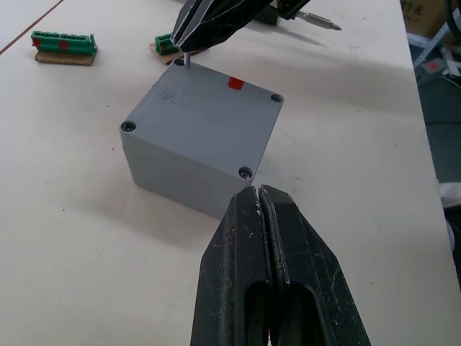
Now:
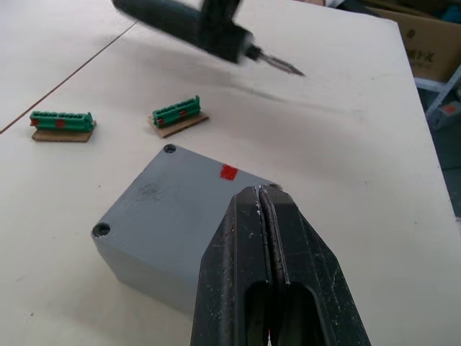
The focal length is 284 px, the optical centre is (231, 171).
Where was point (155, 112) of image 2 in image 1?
[157, 38]
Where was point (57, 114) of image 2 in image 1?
[60, 35]
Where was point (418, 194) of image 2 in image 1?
[397, 124]
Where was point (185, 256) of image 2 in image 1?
[204, 146]
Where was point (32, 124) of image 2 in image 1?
[33, 44]
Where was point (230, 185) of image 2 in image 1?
[237, 96]
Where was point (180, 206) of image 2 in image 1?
[196, 109]
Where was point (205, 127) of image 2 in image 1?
[206, 56]
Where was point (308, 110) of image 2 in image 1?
[302, 46]
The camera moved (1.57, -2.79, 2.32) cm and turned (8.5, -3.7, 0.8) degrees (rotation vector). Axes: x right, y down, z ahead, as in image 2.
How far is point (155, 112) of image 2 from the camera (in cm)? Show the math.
Same point in image 1: (157, 38)
Lens distortion: small
With the camera's turn undone = (157, 38) rotated by (-8.5, 3.7, -0.8) degrees = (178, 89)
Disparity in x = 178 − 155 = 23 px
Pixels from centre = 178 − 231 = -53 px
Depth = (focal length × move right − pixels from centre × move ahead) / disparity = (284 × 1.57 − (-53) × 2.32) / 23 = (445.88 − (-122.96)) / 23 = 568.84 / 23 = 24.7 cm
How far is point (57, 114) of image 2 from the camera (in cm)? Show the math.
Same point in image 1: (60, 35)
Lens distortion: small
With the camera's turn undone = (60, 35) rotated by (-8.5, 3.7, -0.8) degrees = (91, 89)
Disparity in x = 91 − 57 = 34 px
Pixels from centre = 91 − 231 = -140 px
Depth = (focal length × move right − pixels from centre × move ahead) / disparity = (284 × 1.57 − (-140) × 2.32) / 34 = (445.88 − (-324.8)) / 34 = 770.68 / 34 = 22.7 cm
